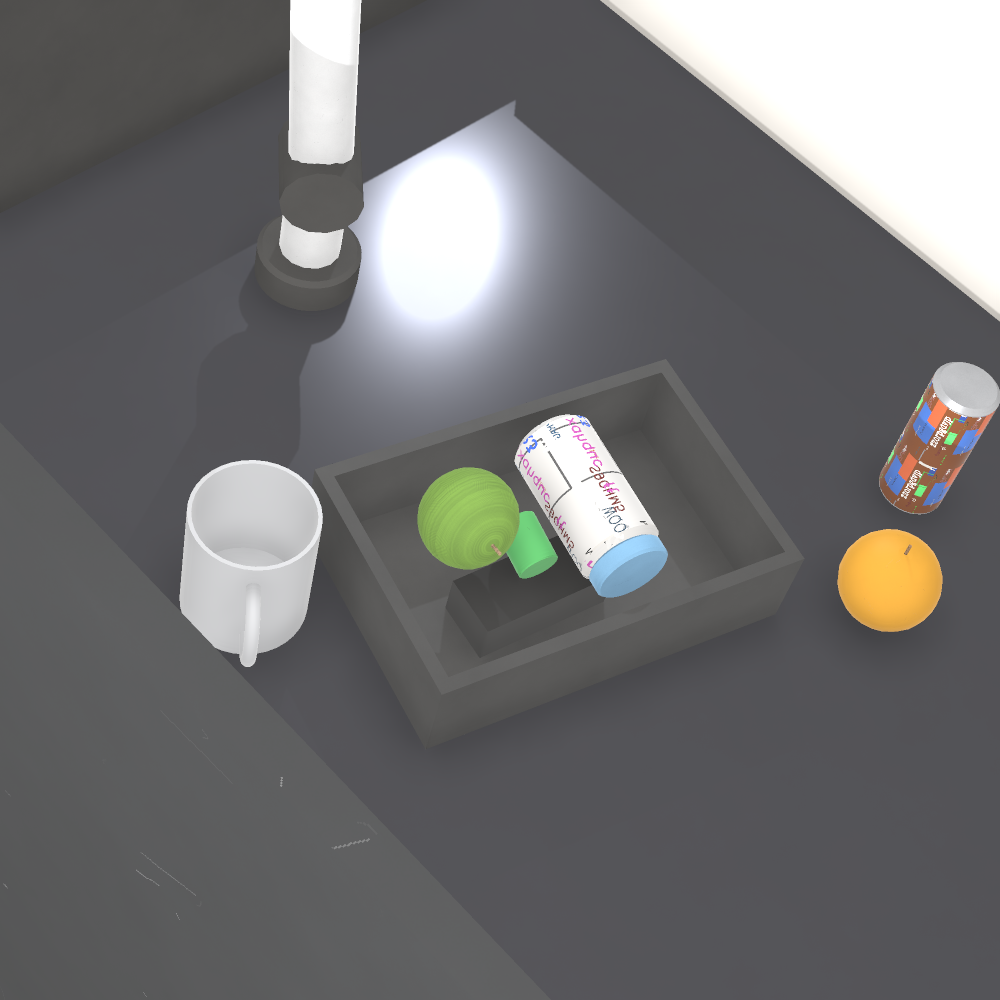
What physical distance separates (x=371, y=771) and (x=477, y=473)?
0.22 meters

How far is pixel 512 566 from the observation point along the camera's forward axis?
4.751 ft

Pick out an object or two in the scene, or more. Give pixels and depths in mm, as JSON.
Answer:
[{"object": "can", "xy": [939, 437], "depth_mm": 1515}, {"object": "mug", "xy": [255, 534], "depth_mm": 1445}]

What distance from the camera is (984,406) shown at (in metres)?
1.49

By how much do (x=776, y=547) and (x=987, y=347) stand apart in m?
0.37

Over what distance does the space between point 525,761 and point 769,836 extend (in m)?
0.18

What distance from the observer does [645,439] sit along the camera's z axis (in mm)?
1587

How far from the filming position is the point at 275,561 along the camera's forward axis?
1.46 meters

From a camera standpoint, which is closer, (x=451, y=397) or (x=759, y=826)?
(x=759, y=826)

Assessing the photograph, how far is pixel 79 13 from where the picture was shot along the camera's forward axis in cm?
151.7

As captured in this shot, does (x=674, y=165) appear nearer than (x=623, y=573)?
No

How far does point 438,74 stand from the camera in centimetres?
180.0

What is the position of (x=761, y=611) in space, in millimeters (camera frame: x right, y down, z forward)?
(196, 83, 1494)

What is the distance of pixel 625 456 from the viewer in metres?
1.57

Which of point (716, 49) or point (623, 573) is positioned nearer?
point (623, 573)

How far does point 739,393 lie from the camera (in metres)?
1.64

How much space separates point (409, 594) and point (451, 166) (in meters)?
0.45

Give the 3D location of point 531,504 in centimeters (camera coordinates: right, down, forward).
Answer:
(2.4, 0.3, 152.9)
